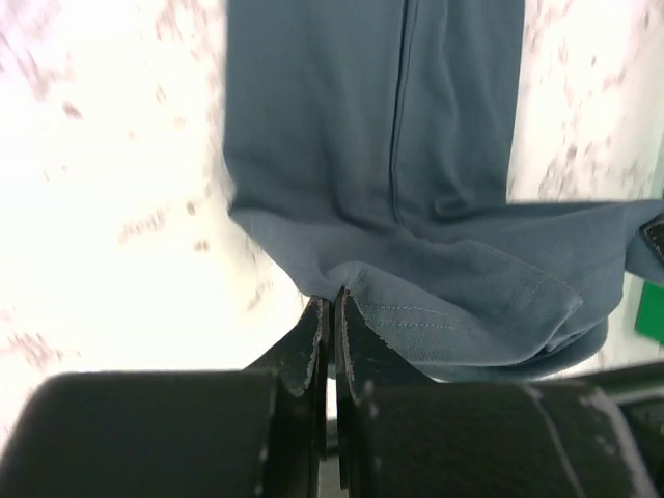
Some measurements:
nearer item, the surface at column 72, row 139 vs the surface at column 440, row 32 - the surface at column 72, row 139
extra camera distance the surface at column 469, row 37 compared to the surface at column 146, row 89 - 6.1cm
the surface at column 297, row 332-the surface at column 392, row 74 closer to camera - the surface at column 297, row 332
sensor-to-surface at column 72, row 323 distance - 24.5cm
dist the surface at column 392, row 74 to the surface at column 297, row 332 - 24.2cm
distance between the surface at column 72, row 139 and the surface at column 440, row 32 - 25.3cm
